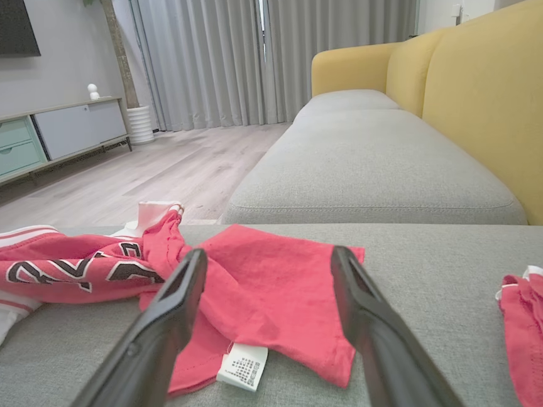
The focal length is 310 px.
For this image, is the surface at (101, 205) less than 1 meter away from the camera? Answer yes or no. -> no
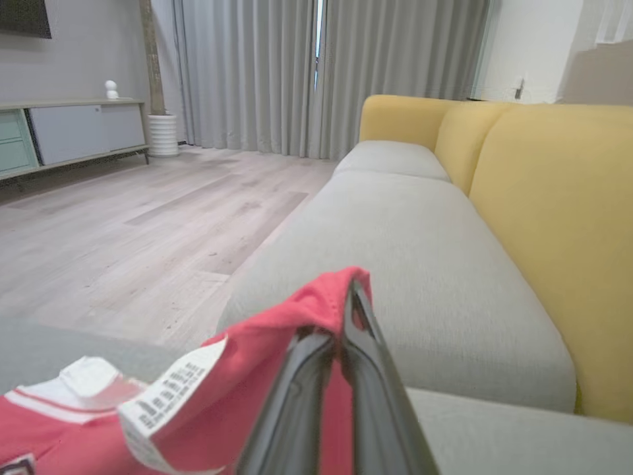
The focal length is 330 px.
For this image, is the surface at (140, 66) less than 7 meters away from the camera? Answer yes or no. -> yes
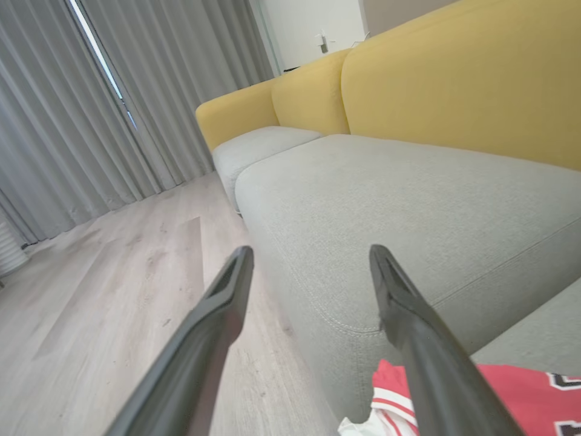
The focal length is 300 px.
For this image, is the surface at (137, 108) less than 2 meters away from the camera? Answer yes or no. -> no
